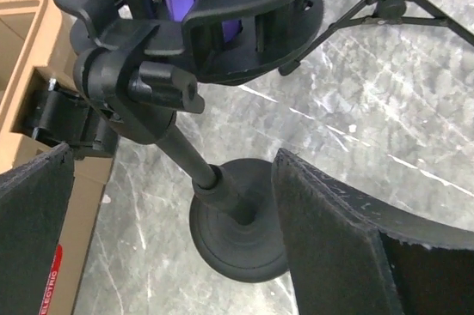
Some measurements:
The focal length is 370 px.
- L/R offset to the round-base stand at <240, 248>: Right: 2in
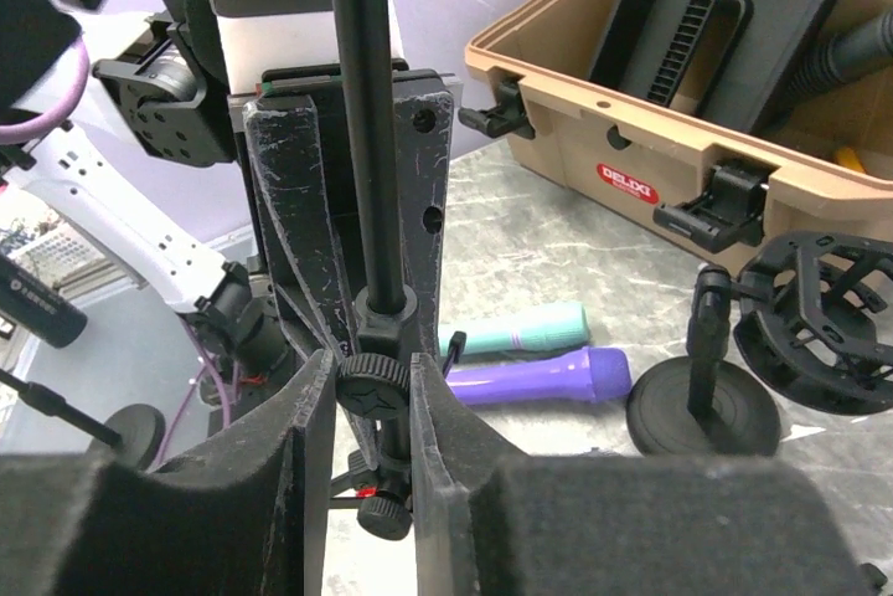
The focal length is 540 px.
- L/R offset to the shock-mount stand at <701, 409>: Right: 10in
